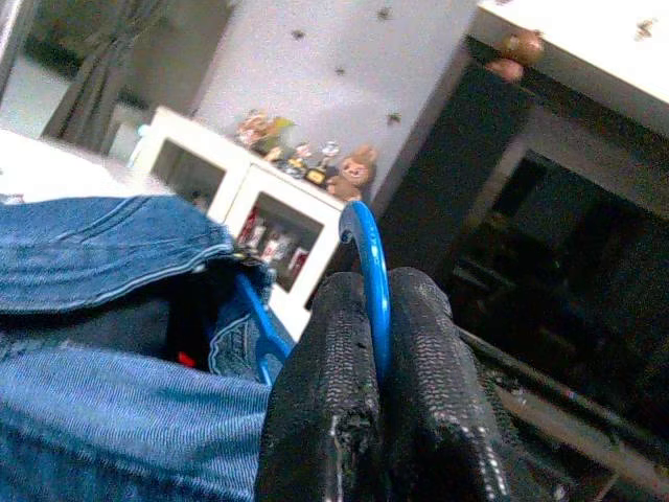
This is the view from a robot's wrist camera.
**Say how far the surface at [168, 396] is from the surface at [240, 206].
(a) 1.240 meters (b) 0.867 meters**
a

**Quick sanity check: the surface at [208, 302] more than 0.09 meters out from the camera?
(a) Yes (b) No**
a

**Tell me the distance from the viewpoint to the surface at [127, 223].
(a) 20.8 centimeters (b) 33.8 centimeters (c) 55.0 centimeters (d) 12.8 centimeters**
a

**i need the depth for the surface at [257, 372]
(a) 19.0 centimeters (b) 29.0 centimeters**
a

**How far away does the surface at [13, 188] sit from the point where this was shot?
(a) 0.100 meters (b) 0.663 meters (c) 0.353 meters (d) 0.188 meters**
b

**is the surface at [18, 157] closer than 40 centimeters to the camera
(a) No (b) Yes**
a

